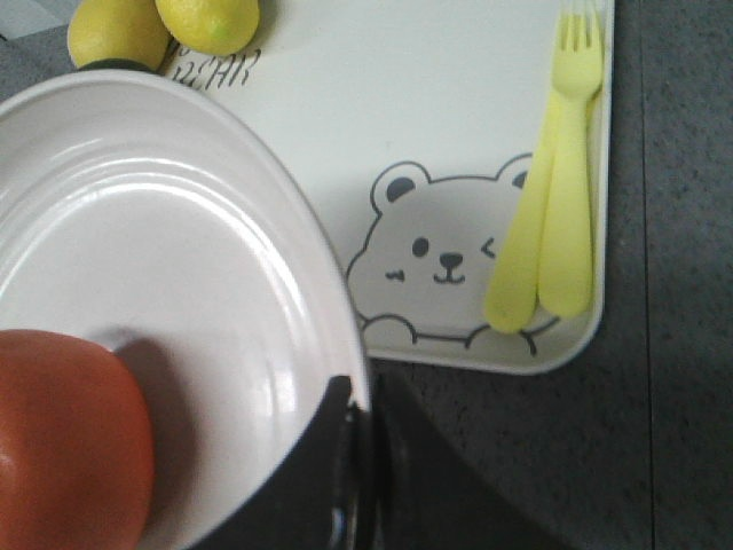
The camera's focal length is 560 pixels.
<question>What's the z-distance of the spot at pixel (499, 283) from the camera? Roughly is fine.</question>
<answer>10 in</answer>
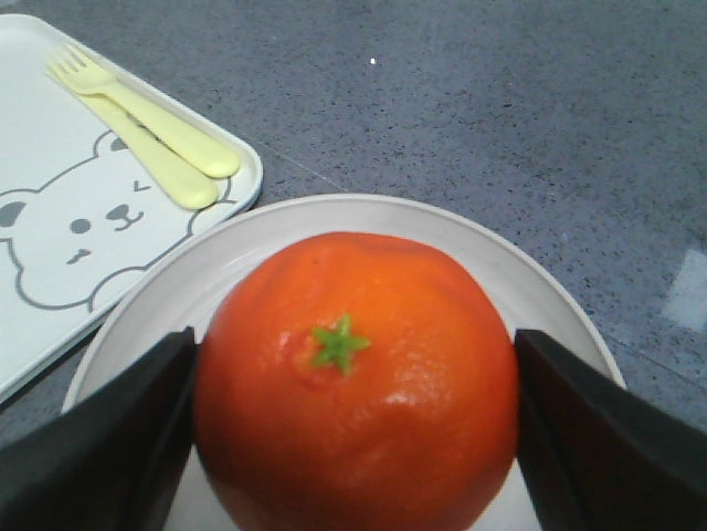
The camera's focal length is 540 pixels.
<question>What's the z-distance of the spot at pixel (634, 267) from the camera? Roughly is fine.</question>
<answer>10 in</answer>
